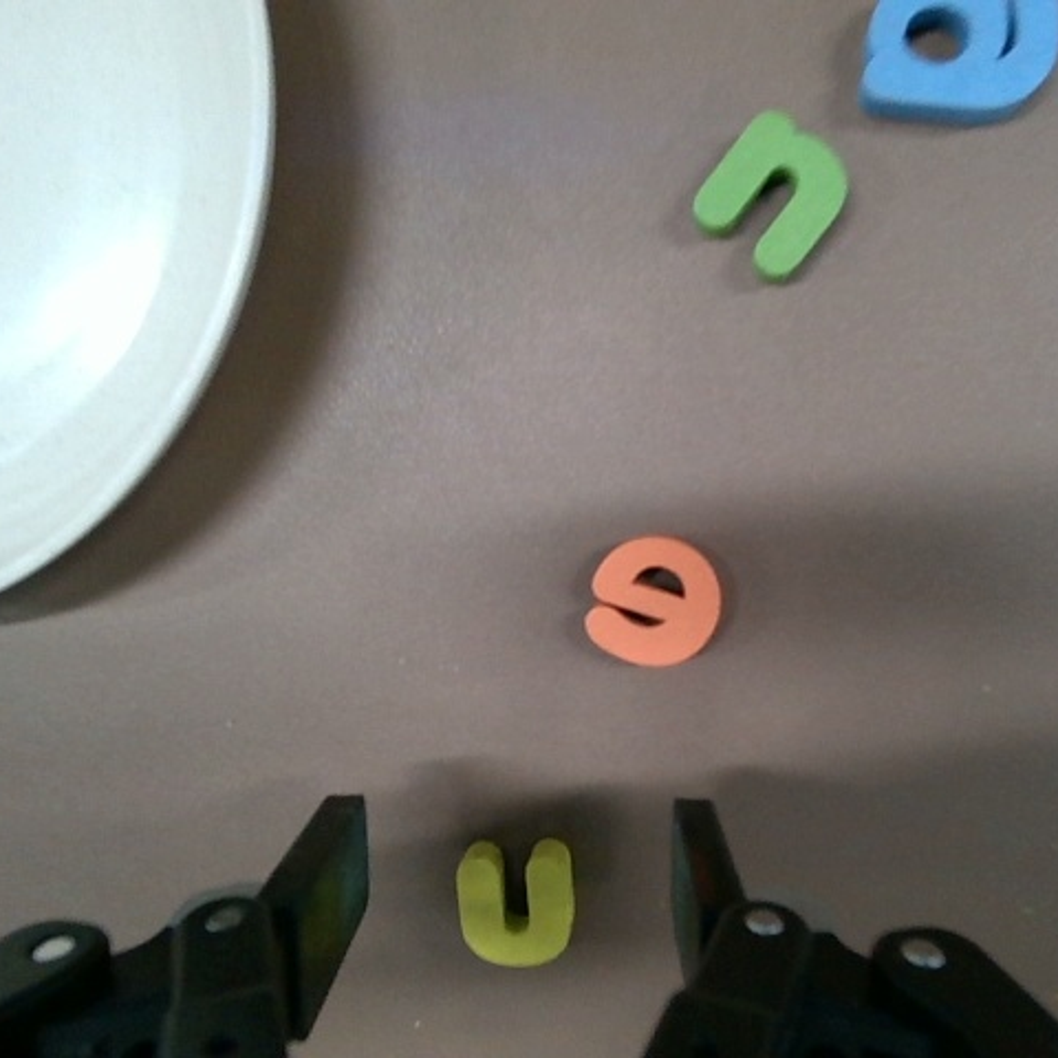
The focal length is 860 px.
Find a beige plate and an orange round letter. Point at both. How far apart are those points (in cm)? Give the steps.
Beige plate: at (25, 287), depth ≈ 17.8 cm
Orange round letter: at (655, 607), depth ≈ 16.7 cm
Difference across the image ≈ 14.7 cm
Depth difference = 17.8 - 16.7 = 1.1 cm
Total distance = √(difference across the image² + depth difference²) = √(14.7² + 1.1²) = 14.7 cm
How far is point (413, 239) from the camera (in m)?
0.17
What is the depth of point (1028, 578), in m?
0.17
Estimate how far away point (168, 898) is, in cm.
19.1
